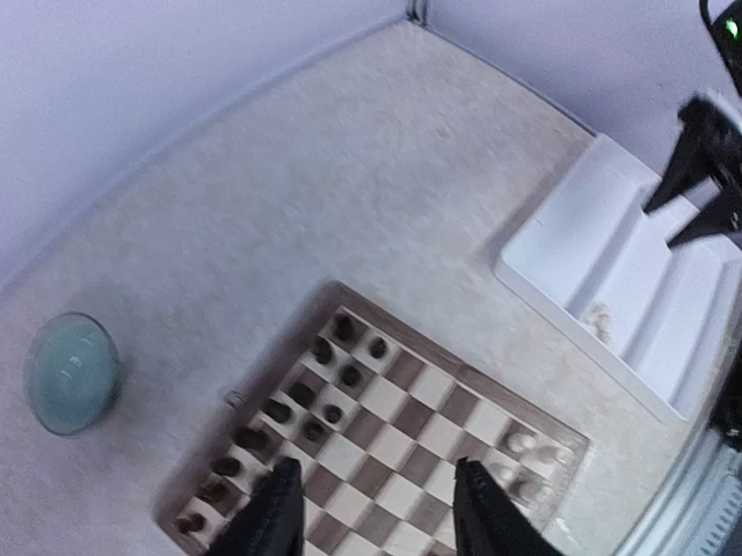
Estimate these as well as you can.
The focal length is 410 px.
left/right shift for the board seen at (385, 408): right by 1.1cm
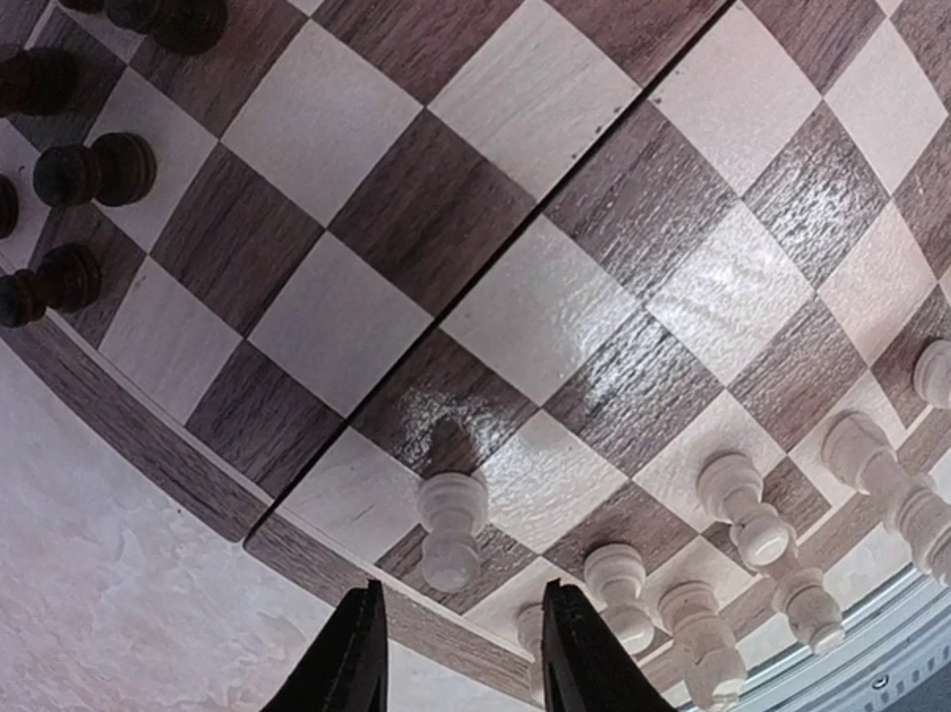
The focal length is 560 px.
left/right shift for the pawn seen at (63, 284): left by 8.8cm
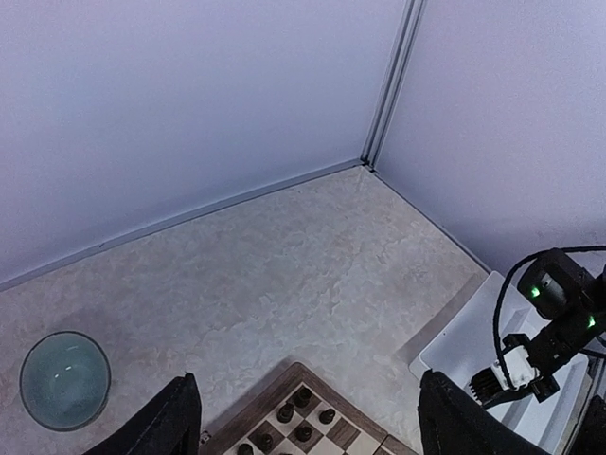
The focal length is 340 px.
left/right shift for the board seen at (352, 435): right by 5.4cm
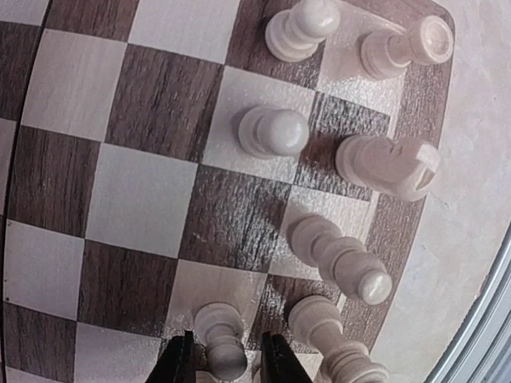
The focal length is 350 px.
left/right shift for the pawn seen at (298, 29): right by 1.8cm
